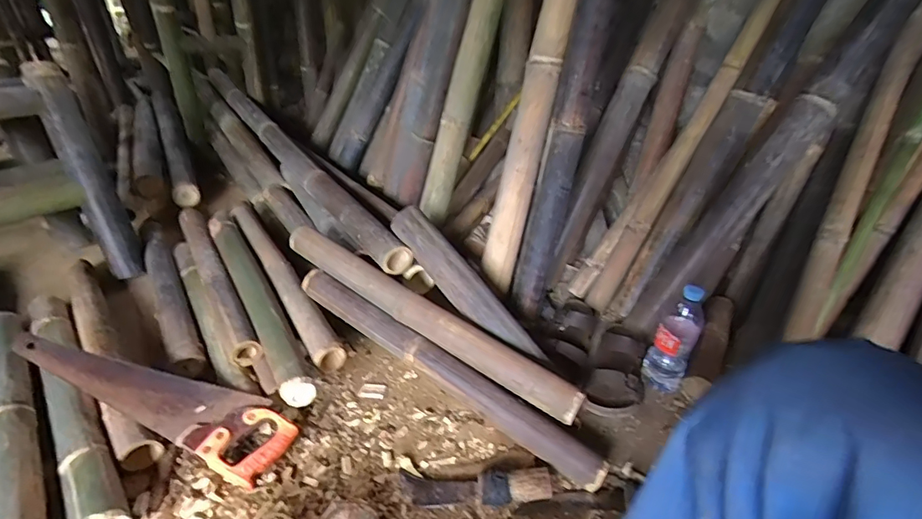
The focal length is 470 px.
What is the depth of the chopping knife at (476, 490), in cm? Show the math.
Opposite edges: (401, 489), (553, 486)
Physical span parallel to the image plane ≈ 23.9 cm
Span in the image = √((553 - 401)² + (489 - 486)²) = 152 px
Depth = focal length · physical span / span in the image = 470 · 23.9 / 152 = 73.9 cm
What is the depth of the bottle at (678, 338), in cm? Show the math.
Opposite edges: (699, 286), (654, 388)
Physical span parallel to the image plane ≈ 21.4 cm
Span in the image = √((699 - 654)² + (388 - 286)²) = 111 px
Depth = focal length · physical span / span in the image = 470 · 21.4 / 111 = 90.6 cm
